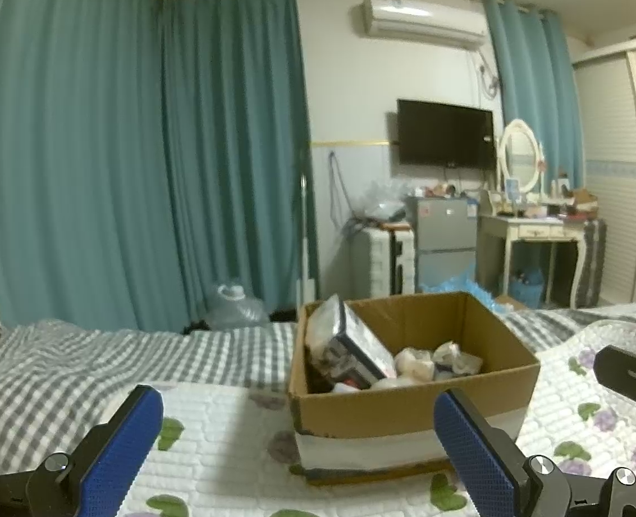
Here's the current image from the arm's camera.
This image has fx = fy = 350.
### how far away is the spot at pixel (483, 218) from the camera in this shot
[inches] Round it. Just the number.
81

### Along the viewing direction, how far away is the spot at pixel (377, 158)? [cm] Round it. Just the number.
209

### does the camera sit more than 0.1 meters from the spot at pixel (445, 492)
Yes

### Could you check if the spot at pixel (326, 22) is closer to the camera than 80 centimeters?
No

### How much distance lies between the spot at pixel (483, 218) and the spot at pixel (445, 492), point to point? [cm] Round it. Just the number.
211

